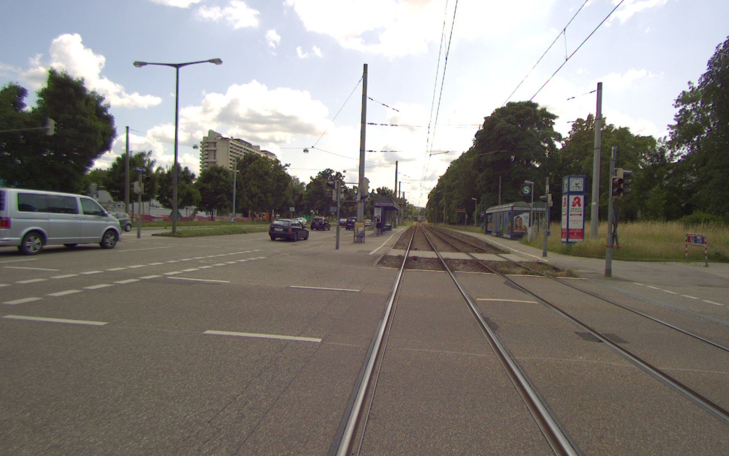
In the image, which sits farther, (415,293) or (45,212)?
(45,212)

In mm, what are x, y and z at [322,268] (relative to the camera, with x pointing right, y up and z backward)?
(-1170, -1087, -11352)

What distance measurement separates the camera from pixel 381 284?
9057mm

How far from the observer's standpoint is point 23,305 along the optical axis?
5808 mm

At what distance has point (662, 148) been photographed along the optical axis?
183 ft

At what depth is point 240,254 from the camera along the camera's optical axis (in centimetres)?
1423

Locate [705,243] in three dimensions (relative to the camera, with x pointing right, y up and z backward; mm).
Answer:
(13918, -608, -16550)

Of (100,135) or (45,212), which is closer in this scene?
(45,212)

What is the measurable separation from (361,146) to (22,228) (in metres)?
17.2

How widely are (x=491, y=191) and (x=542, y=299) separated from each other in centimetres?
5675

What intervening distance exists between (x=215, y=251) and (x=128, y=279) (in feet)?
21.6

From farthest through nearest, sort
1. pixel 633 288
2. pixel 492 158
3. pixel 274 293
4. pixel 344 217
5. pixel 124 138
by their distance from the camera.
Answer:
pixel 492 158
pixel 344 217
pixel 124 138
pixel 633 288
pixel 274 293

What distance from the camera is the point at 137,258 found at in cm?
1168

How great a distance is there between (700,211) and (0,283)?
5475 cm

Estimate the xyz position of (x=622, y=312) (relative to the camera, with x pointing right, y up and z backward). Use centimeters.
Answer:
(446, -140, -700)

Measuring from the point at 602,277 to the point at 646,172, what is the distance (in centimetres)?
5457

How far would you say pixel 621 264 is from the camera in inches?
567

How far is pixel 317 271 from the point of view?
10.5m

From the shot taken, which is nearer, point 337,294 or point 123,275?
point 337,294

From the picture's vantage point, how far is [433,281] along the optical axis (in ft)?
32.1

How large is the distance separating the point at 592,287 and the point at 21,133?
3725 cm

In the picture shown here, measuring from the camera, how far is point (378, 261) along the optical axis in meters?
13.3

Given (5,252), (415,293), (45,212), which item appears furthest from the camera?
(45,212)
